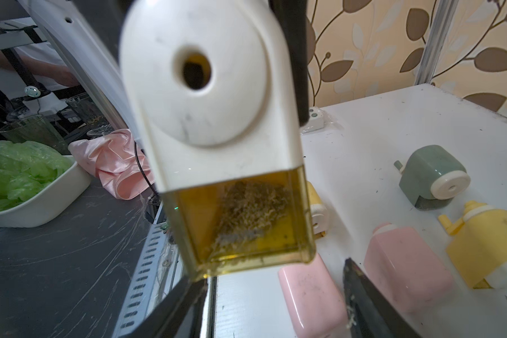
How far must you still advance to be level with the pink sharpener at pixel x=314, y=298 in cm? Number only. 4.7
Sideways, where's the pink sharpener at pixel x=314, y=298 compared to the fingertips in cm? right by 3.6
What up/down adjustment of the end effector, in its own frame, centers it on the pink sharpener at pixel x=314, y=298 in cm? down by 9.9
